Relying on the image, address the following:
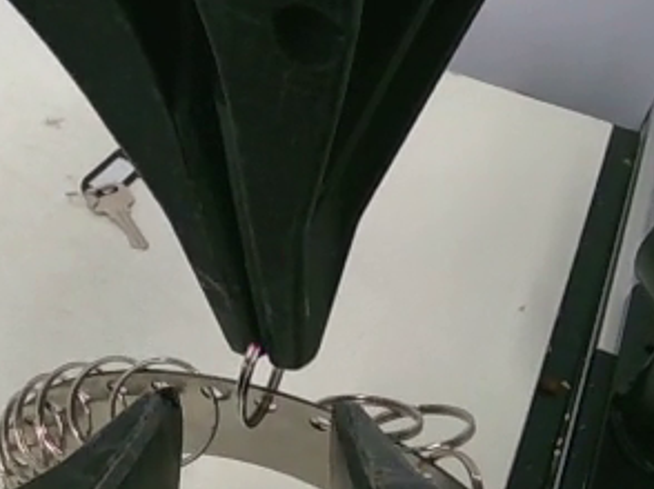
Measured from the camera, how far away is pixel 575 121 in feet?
1.977

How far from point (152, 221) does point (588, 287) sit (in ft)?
0.803

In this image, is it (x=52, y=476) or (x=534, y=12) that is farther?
(x=534, y=12)

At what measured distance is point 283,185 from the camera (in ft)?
0.393

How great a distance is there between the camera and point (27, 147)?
51.3cm

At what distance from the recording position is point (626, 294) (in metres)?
0.488

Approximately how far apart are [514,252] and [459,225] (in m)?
0.035

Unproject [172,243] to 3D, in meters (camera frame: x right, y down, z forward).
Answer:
(-0.084, 0.000, 0.474)

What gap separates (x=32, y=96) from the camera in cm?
54.7

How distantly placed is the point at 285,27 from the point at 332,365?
1.125 feet

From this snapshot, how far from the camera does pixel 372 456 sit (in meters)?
0.110

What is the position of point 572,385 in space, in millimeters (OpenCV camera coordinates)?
(123, 72, 443)

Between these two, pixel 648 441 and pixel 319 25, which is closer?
pixel 319 25

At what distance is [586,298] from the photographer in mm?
486

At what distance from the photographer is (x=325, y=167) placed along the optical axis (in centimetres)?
11.7

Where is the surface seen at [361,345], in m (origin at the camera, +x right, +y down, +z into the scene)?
(0.017, 0.051, 0.441)

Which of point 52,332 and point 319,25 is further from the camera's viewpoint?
point 52,332

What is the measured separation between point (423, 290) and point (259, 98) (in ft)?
1.230

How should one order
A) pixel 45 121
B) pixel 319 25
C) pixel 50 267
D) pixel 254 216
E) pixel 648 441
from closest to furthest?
pixel 319 25 < pixel 254 216 < pixel 648 441 < pixel 50 267 < pixel 45 121

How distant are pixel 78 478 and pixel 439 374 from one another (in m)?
0.347

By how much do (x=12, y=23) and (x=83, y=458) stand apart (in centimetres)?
55.7

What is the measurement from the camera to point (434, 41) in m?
0.148

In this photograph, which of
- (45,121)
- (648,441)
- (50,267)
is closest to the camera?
(648,441)
